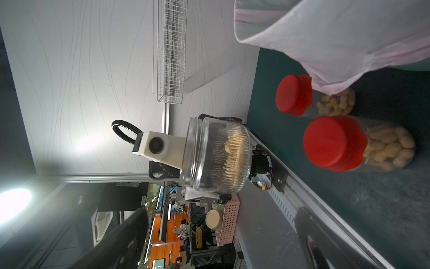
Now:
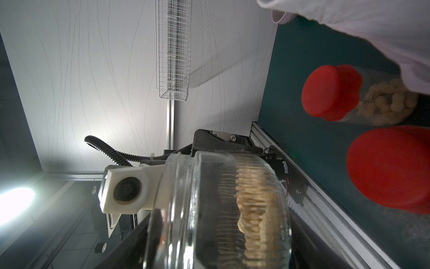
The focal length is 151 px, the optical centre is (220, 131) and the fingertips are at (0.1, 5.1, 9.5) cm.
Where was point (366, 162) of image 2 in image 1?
[314, 140]
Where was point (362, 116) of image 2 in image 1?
[323, 113]
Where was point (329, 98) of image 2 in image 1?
[292, 98]
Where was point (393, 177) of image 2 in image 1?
[326, 147]
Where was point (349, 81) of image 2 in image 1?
[305, 86]
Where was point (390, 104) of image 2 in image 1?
[339, 104]
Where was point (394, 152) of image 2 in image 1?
[327, 131]
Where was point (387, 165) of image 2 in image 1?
[324, 140]
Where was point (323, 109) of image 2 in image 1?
[289, 106]
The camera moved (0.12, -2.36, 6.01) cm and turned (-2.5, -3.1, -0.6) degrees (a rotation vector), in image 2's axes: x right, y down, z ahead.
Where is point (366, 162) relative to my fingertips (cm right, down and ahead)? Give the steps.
Match in image 1: (314, 140)
Lens distortion: small
Without the rotation = (314, 140) rotated by (2.5, 3.1, 0.6) degrees = (325, 135)
Parallax in x = 325 − 366 = -41 px
Pixels from centre = 325 − 220 = 105 px
Depth = (focal length × move right − pixels from centre × move ahead) ÷ parallax = (151 × 0.12 − 105 × 6.01) ÷ (-41) = (18.12 − 631.05) ÷ (-41) = -612.93 ÷ (-41) = 14.9 cm
Right of the camera = (x − centre x) × depth ÷ focal length = (366 − 220) × 14.9 ÷ 151 = 14.4 cm
Down from the camera = (y − centre y) × depth ÷ focal length = (162 − 131) × 14.9 ÷ 151 = 3.1 cm
From the fingertips = (right, down, depth) − fingertips = (14.4, 3.1, 14.9) − (0.1, 5.1, 9.5) = (14.3, -2.0, 5.4) cm
Between the fingers? no
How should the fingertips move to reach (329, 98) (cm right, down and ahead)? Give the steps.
Match in image 1: (292, 98)
Lens distortion: small
Without the rotation = (292, 98) rotated by (2.5, 3.1, 0.6) degrees = (304, 91)
Parallax in x = 304 − 329 = -25 px
Pixels from centre = 304 − 220 = 84 px
Depth = (focal length × move right − pixels from centre × move ahead) ÷ parallax = (151 × 0.12 − 84 × 6.01) ÷ (-25) = (18.12 − 504.84) ÷ (-25) = -486.72 ÷ (-25) = 19.5 cm
Right of the camera ≈ 14.1 cm
Down from the camera ≈ -3.9 cm
From the fingertips = (right, down, depth) − fingertips = (14.1, -3.9, 19.5) − (0.1, 5.1, 9.5) = (14.0, -9.0, 10.0) cm
Between the fingers? no
